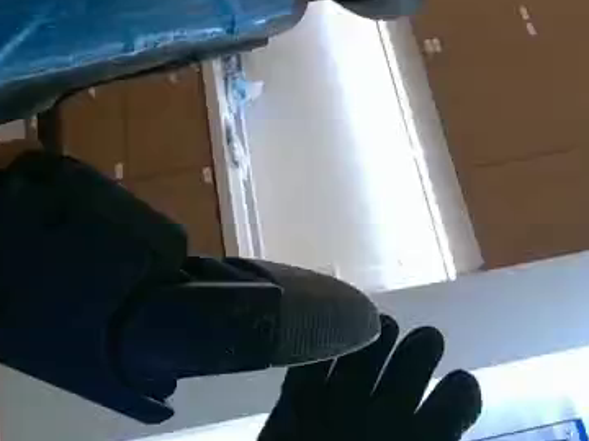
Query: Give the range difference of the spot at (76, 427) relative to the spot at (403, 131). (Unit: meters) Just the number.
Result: -1.12
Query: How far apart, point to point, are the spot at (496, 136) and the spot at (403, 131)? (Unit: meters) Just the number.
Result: 0.29
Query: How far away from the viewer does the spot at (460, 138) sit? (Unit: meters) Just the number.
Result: 1.90
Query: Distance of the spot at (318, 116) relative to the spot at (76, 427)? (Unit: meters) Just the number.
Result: 1.35
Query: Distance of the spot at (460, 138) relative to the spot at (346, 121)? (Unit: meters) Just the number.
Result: 0.37
